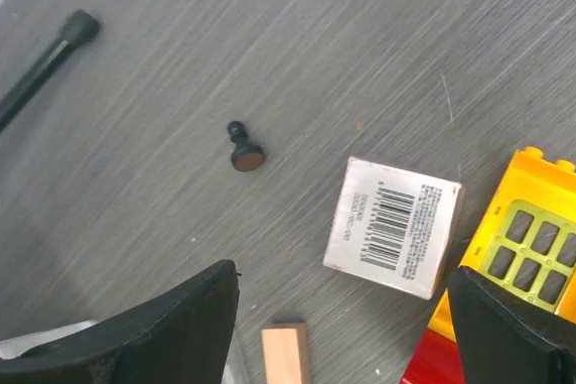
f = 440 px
### If the fingers spread to 10 cm, is the small white barcode box seen at (396,227) too wide for them?
no

### The red-and-yellow block seen at (532,278) stays where it is. Does the small white barcode box seen at (396,227) need to be moved left or right to reach it?
right

